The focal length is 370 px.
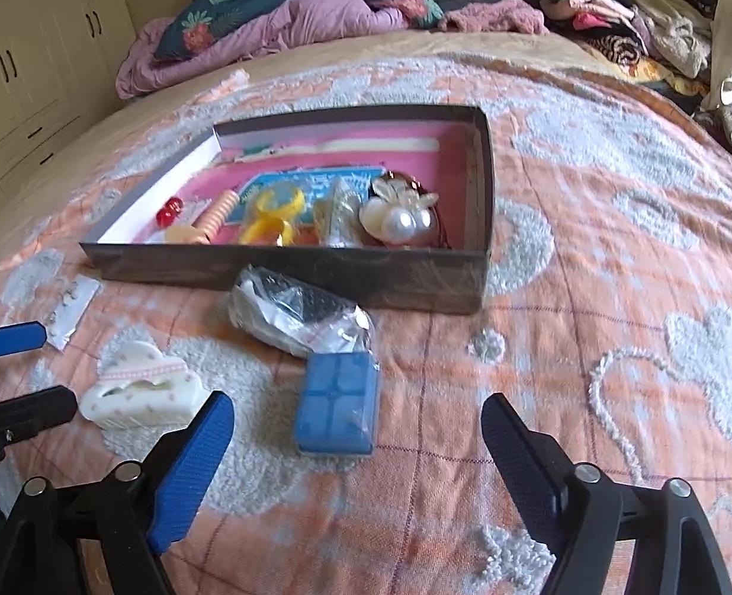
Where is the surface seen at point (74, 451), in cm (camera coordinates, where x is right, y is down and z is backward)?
(-17.2, 9.0, -14.9)

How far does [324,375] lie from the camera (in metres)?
0.149

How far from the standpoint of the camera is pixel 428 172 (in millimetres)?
280

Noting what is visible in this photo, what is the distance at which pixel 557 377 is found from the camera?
0.145 m

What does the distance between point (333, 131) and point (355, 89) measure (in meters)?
0.231

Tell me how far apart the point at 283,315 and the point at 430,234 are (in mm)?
91

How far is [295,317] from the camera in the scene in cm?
16.8

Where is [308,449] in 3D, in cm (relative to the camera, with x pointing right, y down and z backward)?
(-2.3, 6.1, -13.6)

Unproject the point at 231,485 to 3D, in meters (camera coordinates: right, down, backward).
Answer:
(-0.059, 0.083, -0.138)

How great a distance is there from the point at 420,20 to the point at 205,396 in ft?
5.024

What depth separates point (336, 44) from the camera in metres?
1.069

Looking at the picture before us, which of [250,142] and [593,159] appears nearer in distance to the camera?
[593,159]

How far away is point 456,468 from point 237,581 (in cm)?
10.2

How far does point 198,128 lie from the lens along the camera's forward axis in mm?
506

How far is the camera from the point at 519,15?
943mm

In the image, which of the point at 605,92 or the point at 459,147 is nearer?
the point at 459,147

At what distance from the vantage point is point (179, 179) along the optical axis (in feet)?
1.089

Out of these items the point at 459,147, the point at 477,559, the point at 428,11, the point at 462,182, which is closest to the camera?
the point at 477,559

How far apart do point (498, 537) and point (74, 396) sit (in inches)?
7.22

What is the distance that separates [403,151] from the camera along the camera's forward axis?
313mm

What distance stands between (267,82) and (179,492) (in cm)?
82.6

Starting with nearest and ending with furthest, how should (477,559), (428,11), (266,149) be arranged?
(477,559), (266,149), (428,11)

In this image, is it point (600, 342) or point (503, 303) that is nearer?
point (600, 342)
